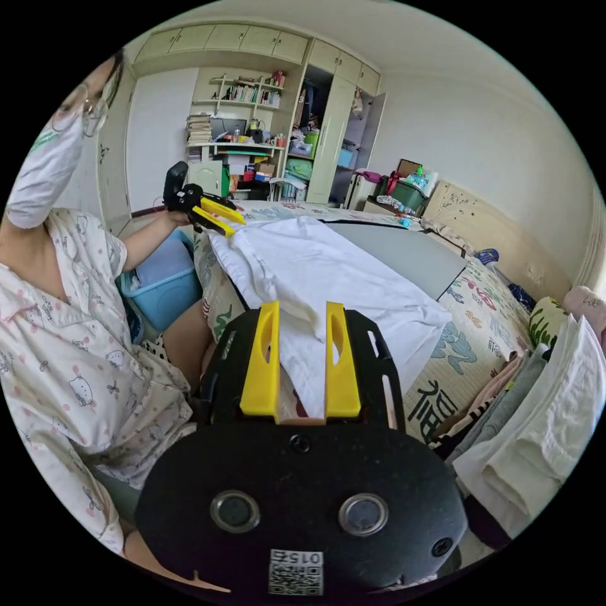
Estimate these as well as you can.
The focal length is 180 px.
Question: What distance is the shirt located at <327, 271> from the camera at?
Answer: Roughly 14.0 inches from the viewpoint.

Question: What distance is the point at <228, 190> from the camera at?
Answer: Roughly 85.9 inches from the viewpoint.

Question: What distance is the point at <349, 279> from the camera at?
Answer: Roughly 14.1 inches from the viewpoint.

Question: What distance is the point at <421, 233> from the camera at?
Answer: Roughly 46.8 inches from the viewpoint.

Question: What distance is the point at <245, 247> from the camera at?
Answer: Roughly 14.1 inches from the viewpoint.

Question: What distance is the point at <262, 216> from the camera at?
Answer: Roughly 25.2 inches from the viewpoint.

